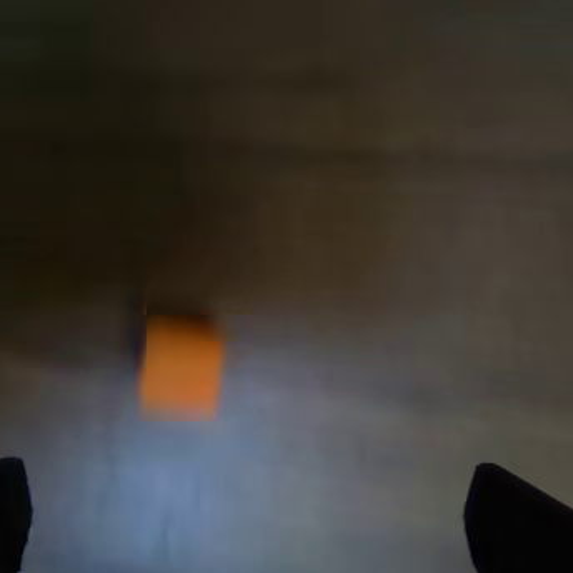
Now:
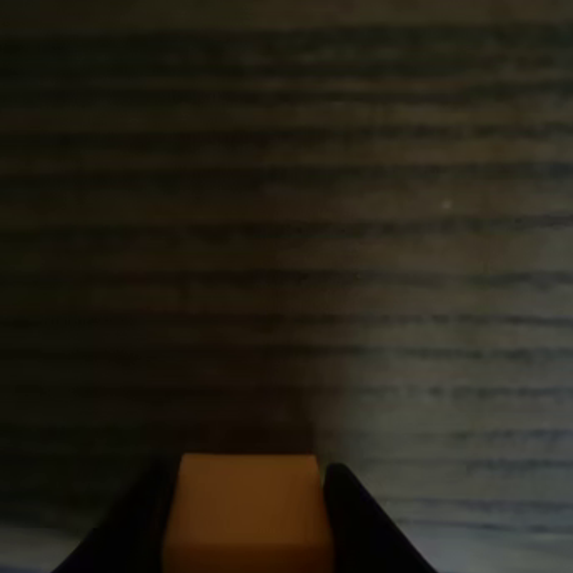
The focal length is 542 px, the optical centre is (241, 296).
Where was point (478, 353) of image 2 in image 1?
[320, 292]
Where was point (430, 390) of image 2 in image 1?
[296, 309]
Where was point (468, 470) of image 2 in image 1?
[317, 355]
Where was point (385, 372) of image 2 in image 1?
[273, 298]
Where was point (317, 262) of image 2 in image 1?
[240, 240]
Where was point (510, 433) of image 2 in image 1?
[338, 336]
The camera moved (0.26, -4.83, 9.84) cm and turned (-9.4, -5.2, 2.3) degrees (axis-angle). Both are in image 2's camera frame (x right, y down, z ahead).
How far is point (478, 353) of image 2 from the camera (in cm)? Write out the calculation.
Same point in image 1: (320, 292)
Lens distortion: small
With the camera's turn undone = (320, 292) rotated by (9.4, 5.2, -2.3) degrees = (371, 197)
Disparity in y = 197 - 353 = -156 px
Pixels from centre = 197 - 296 = -99 px
Depth = (focal length * move down - pixels from centre * move ahead) / disparity = (542 * (-4.83) - (-99) * 9.84) / (-156) = (-2617.86 - (-974.16)) / (-156) = -1643.7 / (-156) = 10.5 cm
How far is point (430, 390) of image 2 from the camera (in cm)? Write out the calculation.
Same point in image 1: (296, 309)
Lens distortion: small
With the camera's turn undone = (296, 309) rotated by (9.4, 5.2, -2.3) degrees = (346, 216)
Disparity in y = 216 - 390 = -174 px
Pixels from centre = 216 - 296 = -80 px
Depth = (focal length * move down - pixels from centre * move ahead) / disparity = (542 * (-4.83) - (-80) * 9.84) / (-174) = (-2617.86 - (-787.2)) / (-174) = -1830.66 / (-174) = 10.5 cm
